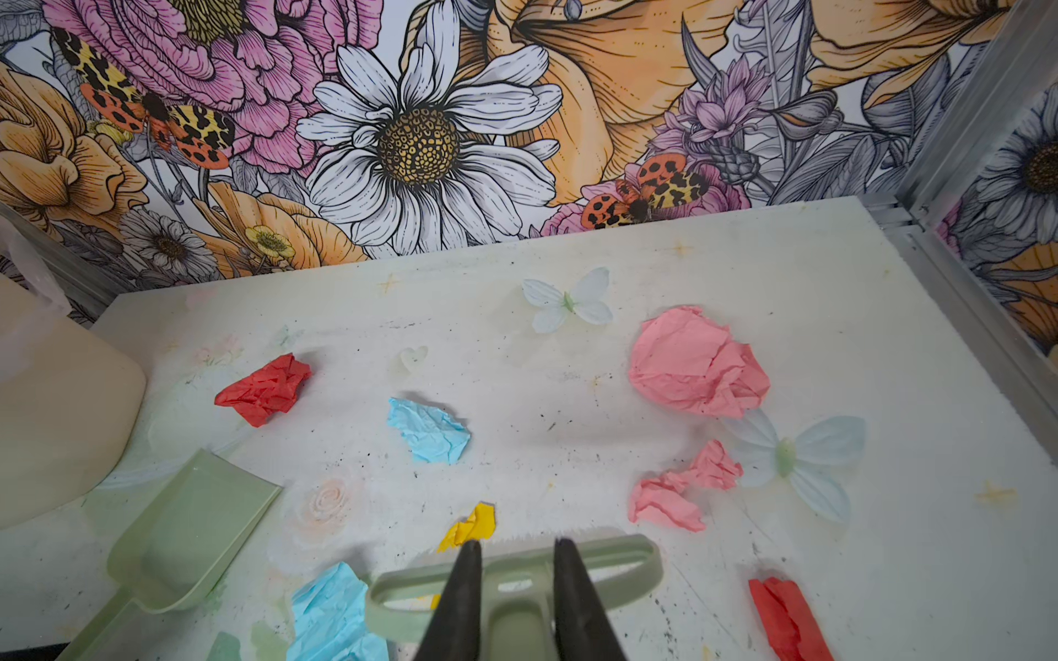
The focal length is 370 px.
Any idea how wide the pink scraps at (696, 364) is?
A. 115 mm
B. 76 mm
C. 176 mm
B

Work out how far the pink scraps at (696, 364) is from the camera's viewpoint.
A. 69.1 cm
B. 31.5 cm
B

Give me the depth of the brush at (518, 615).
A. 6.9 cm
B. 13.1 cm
A

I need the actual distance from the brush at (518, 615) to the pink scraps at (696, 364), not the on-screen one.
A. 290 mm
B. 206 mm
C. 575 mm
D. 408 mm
A

